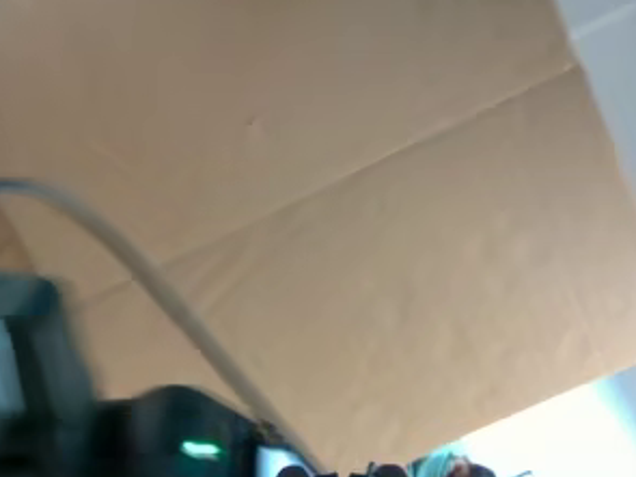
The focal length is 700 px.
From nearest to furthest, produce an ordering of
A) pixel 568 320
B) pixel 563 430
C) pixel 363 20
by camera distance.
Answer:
pixel 363 20, pixel 568 320, pixel 563 430

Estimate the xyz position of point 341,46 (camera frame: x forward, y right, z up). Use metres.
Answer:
(0.899, 0.031, 0.244)

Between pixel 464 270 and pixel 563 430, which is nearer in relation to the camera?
pixel 464 270

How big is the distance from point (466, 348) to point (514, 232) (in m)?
0.174

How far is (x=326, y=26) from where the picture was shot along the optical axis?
0.895 metres

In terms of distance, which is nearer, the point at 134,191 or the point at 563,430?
the point at 134,191

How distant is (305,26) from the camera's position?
2.945 ft

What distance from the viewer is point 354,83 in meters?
0.907

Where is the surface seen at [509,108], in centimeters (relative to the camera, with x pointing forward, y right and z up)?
(89.9, 24.8, 16.6)

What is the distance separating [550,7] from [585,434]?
3.239 metres

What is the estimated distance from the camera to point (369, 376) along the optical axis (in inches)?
38.64

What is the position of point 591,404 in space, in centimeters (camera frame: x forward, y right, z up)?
(361.1, 144.2, -87.4)

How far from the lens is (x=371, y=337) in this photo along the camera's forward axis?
971 millimetres

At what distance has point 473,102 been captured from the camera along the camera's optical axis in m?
0.901

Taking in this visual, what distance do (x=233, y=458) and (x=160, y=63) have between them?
698 millimetres

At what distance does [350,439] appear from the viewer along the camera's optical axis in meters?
1.000

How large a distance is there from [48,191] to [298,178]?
337mm

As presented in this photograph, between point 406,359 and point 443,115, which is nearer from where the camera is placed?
point 443,115

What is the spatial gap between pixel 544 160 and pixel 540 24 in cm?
17.1

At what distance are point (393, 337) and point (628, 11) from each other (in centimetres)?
302.8

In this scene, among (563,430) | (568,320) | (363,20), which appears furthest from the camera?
(563,430)

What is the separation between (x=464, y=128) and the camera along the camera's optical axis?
0.908 metres

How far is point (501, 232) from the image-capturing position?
932 millimetres
